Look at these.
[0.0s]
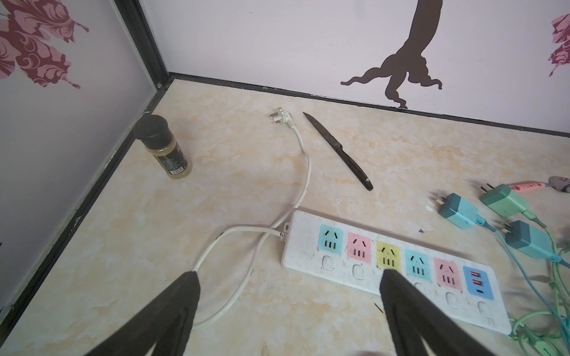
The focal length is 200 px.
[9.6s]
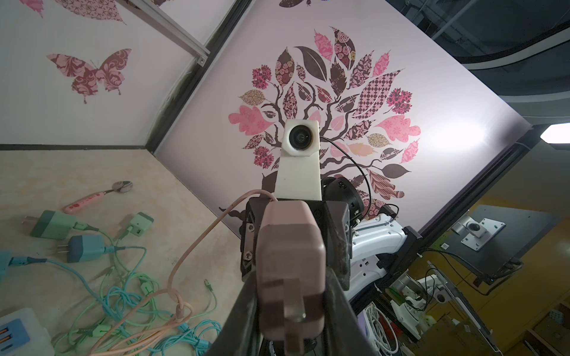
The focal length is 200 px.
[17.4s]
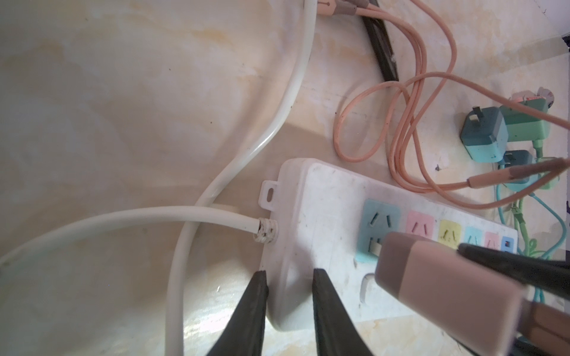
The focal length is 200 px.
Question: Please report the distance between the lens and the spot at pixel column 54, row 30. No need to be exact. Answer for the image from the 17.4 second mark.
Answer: roughly 8cm

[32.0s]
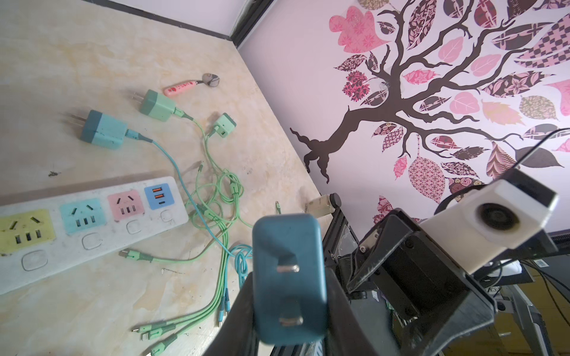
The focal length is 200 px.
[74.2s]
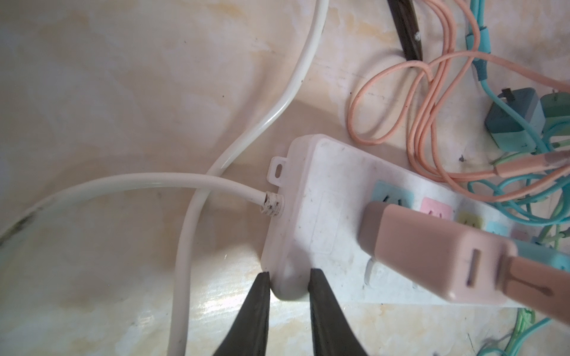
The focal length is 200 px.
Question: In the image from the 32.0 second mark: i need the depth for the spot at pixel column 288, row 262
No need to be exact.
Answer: roughly 7cm

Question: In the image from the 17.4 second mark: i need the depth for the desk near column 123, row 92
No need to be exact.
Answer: roughly 9cm

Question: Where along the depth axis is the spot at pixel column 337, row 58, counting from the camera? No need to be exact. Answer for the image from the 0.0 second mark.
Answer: roughly 46cm

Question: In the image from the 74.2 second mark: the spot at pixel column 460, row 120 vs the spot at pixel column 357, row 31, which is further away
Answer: the spot at pixel column 460, row 120

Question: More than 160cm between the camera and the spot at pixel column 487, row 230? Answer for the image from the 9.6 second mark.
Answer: nope

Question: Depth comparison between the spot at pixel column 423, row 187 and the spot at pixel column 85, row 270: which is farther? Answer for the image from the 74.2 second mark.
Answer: the spot at pixel column 423, row 187

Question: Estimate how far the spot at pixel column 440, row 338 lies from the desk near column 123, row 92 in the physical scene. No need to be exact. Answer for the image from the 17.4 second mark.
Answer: roughly 33cm

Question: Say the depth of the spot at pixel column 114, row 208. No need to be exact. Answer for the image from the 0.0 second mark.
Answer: roughly 31cm

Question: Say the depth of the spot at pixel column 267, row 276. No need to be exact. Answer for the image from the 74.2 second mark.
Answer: roughly 9cm

